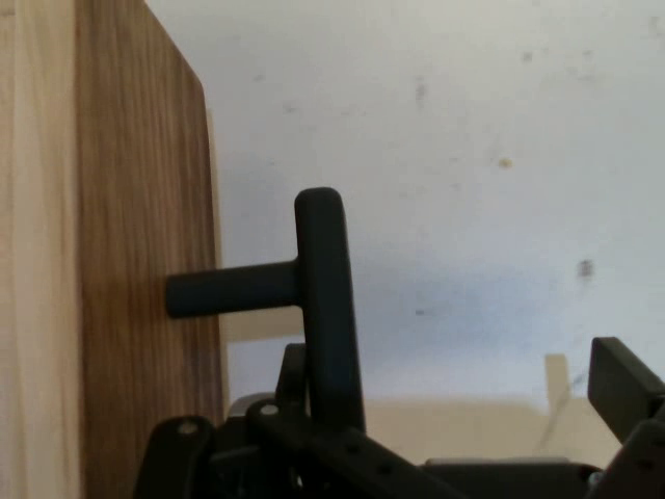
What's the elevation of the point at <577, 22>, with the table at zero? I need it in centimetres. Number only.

0.0

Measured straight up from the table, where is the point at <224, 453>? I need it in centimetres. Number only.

12.6

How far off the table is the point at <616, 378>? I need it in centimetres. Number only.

8.2

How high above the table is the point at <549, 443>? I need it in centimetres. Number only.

0.0

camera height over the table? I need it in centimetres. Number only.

25.0

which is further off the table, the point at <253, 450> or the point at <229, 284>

point at <253, 450>

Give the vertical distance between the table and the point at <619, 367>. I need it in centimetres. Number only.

8.5

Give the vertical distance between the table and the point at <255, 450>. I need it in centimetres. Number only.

12.3

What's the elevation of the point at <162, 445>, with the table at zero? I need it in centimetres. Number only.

13.4

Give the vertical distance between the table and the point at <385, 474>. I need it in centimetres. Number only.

14.3

